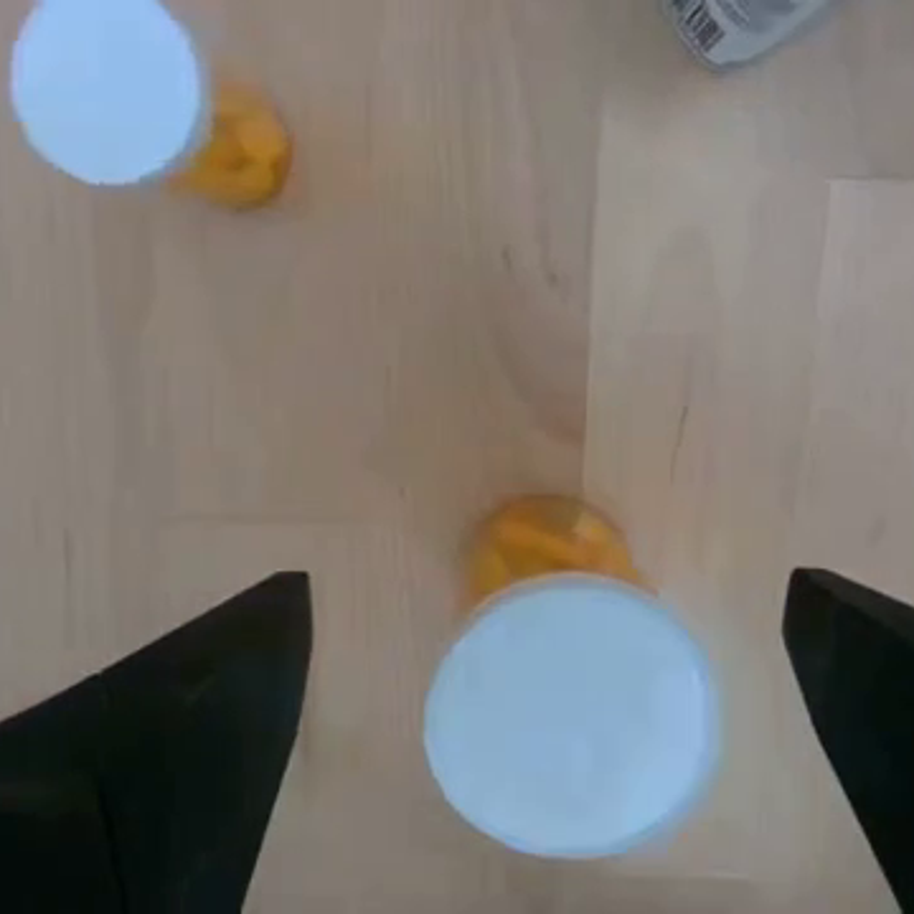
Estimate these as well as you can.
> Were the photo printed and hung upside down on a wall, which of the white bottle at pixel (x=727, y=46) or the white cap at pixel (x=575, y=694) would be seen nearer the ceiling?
the white cap
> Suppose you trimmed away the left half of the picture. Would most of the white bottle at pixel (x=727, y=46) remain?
yes
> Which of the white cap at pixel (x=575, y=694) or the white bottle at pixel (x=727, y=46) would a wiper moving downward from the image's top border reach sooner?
the white bottle
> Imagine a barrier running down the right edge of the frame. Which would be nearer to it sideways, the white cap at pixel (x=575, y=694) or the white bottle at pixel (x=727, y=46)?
the white bottle
